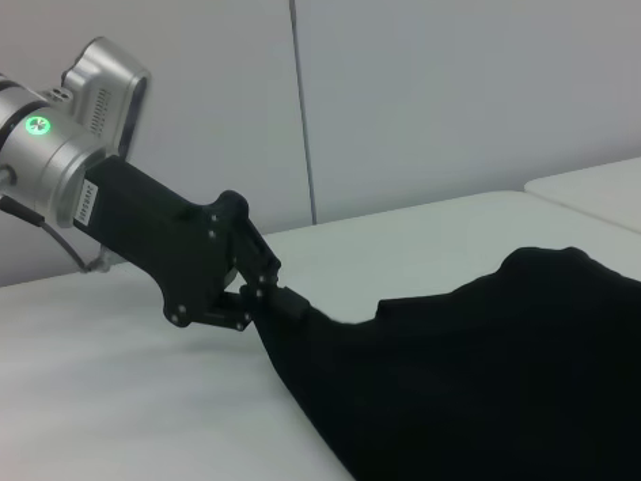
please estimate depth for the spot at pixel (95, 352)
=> About 0.54 meters.
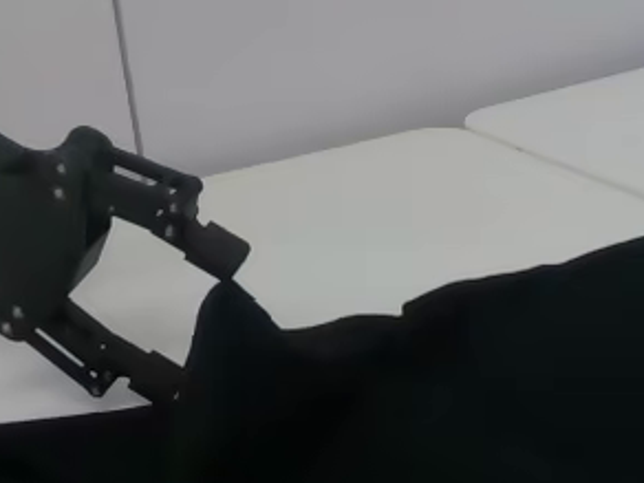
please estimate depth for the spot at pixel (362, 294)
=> About 0.62 meters.
